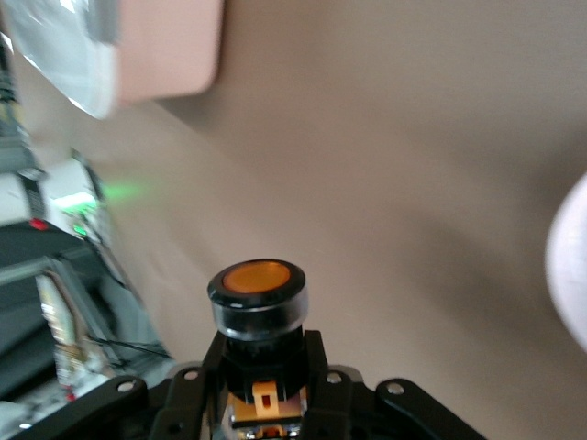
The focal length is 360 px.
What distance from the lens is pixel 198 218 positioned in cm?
57.6

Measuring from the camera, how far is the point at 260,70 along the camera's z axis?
39.4cm

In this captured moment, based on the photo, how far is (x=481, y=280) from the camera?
282 mm

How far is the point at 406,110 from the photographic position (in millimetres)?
289

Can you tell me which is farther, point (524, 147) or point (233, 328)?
point (524, 147)

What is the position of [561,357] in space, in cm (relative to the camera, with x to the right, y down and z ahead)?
(19.3, 9.9, 25.5)

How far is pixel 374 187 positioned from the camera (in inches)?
12.97

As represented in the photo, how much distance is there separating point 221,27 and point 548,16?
333 mm

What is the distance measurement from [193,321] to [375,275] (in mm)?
459

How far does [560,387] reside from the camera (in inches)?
10.24

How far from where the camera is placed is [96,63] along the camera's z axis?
328 mm

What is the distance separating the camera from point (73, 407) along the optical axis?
0.323 ft

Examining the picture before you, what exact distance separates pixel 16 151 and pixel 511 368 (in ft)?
6.070

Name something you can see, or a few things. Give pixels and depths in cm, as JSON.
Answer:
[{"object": "switch", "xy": [257, 291], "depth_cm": 12.2}]

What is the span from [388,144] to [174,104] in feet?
1.211

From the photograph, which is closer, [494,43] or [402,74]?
[494,43]

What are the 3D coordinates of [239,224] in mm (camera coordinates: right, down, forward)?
(-78, 4, 497)

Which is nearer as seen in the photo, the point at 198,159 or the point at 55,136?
the point at 198,159
